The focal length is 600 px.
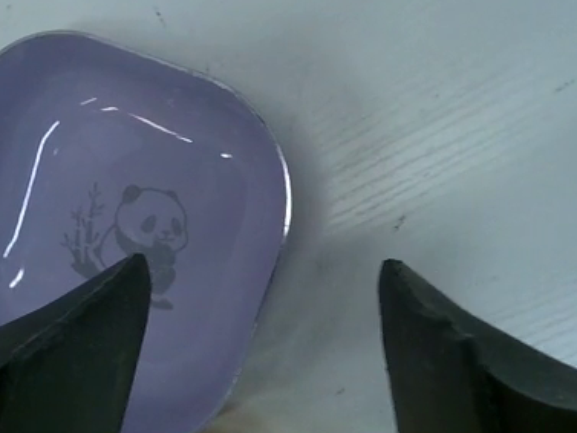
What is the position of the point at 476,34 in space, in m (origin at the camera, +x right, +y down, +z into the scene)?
(0.070, -0.068, 0.223)

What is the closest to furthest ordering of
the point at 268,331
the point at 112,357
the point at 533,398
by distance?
the point at 533,398, the point at 112,357, the point at 268,331

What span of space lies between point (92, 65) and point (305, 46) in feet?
0.29

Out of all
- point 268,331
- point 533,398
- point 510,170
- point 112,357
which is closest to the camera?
point 533,398

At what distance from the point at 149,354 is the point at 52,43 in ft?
0.43

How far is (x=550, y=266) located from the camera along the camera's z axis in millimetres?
219

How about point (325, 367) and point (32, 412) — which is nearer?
point (32, 412)

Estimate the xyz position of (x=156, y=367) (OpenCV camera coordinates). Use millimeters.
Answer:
(-56, 64, 254)

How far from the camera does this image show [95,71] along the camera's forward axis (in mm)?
247

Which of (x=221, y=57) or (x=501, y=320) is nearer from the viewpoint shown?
(x=501, y=320)

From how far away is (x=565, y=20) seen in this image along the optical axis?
216 mm

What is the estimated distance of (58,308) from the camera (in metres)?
0.11

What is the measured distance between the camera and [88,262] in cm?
26.0

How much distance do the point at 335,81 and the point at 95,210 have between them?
11.6cm

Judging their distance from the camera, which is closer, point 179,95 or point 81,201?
point 179,95

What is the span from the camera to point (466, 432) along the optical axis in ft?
0.27

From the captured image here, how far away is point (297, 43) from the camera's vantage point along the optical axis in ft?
0.78

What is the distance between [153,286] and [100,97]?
8.4 centimetres

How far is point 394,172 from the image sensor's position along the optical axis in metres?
0.23

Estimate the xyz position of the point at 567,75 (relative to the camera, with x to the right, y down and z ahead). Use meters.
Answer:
(0.101, -0.051, 0.216)

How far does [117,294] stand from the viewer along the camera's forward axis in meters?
0.12

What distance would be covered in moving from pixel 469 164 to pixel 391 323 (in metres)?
0.10

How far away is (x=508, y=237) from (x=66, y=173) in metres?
0.18
